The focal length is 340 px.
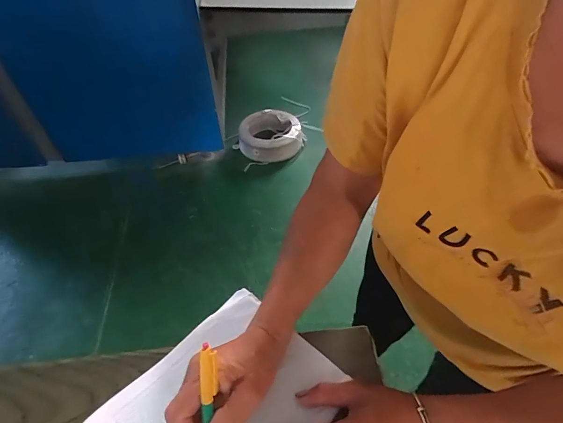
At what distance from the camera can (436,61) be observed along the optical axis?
0.22 m

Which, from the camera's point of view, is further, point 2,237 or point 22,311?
point 2,237

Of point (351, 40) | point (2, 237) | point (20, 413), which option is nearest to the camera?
point (351, 40)

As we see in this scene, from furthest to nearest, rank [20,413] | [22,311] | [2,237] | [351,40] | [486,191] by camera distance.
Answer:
[2,237]
[22,311]
[20,413]
[351,40]
[486,191]

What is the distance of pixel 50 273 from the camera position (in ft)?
4.72

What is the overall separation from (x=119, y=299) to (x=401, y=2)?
1334mm

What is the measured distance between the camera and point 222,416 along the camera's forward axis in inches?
10.72

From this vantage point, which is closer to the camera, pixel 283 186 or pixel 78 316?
pixel 78 316

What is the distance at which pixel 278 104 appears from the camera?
89.05 inches

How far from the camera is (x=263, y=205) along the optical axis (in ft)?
5.82

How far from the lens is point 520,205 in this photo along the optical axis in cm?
21.1

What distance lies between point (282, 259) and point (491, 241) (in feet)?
0.66

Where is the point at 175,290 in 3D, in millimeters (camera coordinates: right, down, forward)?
(-425, 317, 1344)

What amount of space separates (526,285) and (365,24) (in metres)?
0.22

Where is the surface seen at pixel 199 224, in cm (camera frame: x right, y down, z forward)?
(-40.0, 6.5, 164.2)

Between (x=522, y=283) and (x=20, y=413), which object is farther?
(x=20, y=413)

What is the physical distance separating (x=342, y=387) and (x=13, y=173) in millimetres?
2076

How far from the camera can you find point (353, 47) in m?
0.26

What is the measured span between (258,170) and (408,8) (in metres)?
1.62

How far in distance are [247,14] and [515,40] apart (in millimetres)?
1397

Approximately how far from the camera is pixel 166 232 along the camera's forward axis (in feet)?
5.22

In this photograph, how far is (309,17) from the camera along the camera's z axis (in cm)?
150.9

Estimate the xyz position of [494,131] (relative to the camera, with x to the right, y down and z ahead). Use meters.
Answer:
(0.130, -0.049, 0.205)
